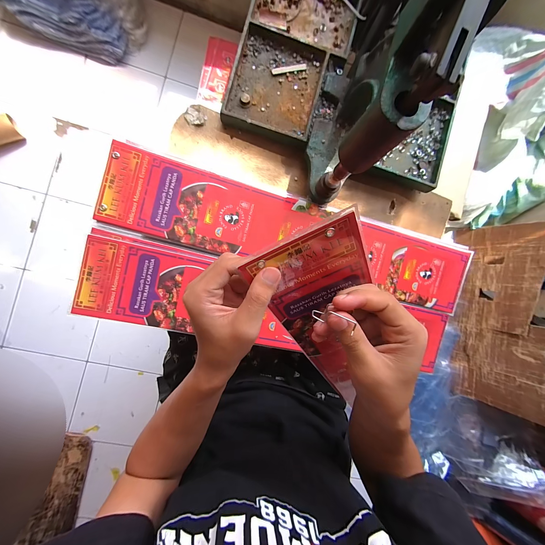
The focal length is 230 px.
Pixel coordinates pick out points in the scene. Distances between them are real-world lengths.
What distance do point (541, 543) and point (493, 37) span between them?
2223 millimetres

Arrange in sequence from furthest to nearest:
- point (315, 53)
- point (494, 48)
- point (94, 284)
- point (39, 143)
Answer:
point (39, 143) → point (494, 48) → point (315, 53) → point (94, 284)

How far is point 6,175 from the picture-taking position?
3.196 ft

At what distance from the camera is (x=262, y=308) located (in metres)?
0.196

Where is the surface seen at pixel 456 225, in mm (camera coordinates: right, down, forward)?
(953, -243, 1187)

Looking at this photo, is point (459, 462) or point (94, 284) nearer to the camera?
point (94, 284)

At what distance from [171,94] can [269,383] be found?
1294mm

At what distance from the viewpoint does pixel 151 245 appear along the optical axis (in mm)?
320

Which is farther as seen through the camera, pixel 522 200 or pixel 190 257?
pixel 522 200

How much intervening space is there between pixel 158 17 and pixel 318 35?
3.981ft

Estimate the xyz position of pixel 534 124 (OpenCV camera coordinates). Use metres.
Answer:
(0.853, -0.484, 0.745)

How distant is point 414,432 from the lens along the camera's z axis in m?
1.127

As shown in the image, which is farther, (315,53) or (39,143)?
(39,143)

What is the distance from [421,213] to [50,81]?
1603 millimetres

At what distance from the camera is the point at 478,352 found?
1.122 metres

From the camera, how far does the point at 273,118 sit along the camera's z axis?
34.9 cm

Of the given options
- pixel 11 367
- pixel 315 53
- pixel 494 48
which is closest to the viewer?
pixel 315 53

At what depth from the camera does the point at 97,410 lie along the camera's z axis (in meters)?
1.014

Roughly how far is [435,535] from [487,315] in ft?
4.018

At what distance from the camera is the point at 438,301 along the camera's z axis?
0.392 m

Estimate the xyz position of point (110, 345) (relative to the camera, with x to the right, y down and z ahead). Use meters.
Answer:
(-0.718, 0.323, 1.015)

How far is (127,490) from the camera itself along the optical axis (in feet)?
0.865

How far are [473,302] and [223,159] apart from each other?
1.380 meters
